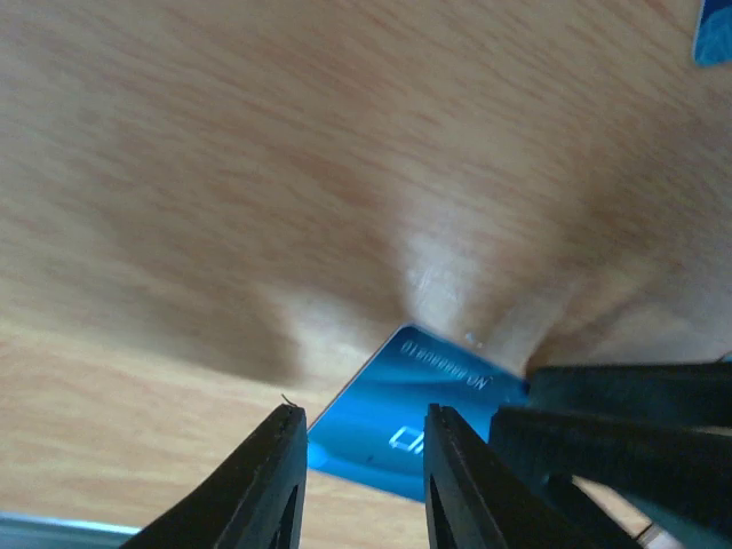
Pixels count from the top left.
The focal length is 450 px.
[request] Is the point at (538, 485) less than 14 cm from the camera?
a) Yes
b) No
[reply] a) Yes
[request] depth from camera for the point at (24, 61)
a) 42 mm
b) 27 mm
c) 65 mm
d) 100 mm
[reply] c) 65 mm
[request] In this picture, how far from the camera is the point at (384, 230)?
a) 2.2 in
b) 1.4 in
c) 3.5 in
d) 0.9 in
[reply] c) 3.5 in
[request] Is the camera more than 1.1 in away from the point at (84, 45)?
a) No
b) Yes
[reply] b) Yes
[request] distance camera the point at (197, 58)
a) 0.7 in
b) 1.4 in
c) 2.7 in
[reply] c) 2.7 in
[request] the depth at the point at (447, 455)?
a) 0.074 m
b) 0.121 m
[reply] a) 0.074 m
